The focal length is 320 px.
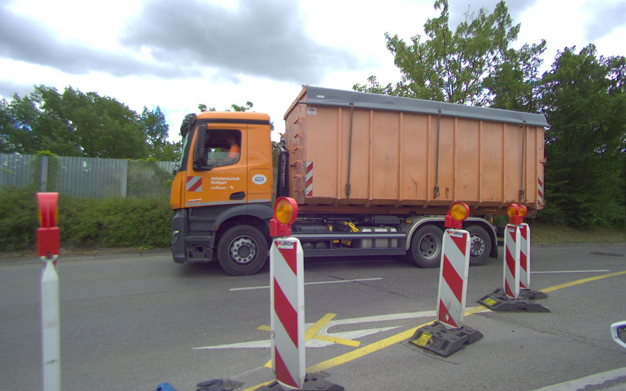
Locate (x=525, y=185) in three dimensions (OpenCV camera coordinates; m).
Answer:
(5.49, -0.31, 8.41)

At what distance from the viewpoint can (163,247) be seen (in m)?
8.53

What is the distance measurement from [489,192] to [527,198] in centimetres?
125

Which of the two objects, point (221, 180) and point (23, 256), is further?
point (23, 256)

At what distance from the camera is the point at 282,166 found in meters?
6.63

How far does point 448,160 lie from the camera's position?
769cm

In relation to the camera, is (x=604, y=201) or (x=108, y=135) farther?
(x=108, y=135)

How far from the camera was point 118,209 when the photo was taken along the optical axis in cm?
903

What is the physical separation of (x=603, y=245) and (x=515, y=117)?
755 cm

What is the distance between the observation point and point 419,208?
8247 mm

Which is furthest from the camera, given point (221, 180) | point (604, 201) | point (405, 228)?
point (604, 201)

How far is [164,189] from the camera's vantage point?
10.6m

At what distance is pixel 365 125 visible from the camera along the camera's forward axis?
7100 mm

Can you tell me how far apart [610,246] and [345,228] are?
437 inches

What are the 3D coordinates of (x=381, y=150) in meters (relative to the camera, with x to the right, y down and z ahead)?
(1.50, -1.02, 7.25)

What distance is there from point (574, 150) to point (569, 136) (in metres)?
1.35

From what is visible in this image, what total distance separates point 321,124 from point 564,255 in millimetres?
7848

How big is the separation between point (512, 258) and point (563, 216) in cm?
1423

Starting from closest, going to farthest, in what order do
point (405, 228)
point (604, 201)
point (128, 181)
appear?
point (405, 228) < point (128, 181) < point (604, 201)

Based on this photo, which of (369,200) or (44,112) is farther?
(44,112)

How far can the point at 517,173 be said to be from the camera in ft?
27.3

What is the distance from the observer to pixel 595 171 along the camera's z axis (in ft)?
47.6

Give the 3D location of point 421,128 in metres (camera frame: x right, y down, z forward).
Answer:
(2.50, -1.57, 7.53)
